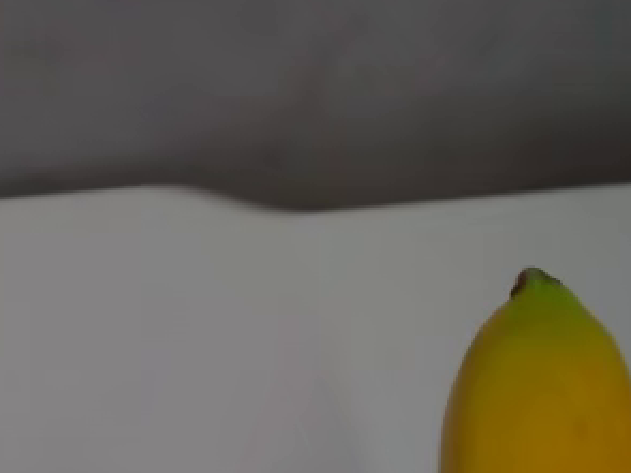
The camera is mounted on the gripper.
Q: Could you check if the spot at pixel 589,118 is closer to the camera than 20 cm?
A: no
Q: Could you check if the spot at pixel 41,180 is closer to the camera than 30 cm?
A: no
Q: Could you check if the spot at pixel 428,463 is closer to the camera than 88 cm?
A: yes
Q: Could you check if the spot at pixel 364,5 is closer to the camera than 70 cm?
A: yes
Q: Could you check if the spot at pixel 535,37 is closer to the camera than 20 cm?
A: no
